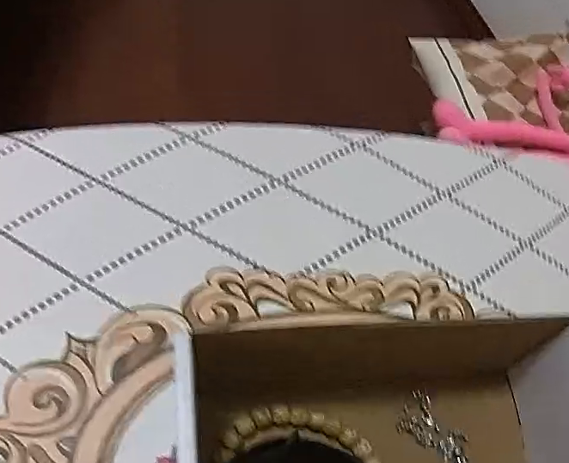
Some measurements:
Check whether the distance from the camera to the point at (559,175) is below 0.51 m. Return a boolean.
True
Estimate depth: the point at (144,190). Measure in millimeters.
295 mm
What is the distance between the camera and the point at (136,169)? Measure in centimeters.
30.2 cm
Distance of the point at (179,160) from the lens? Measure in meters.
0.311 m
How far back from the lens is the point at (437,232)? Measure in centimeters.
31.0 cm
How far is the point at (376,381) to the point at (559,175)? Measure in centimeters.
24.0 cm
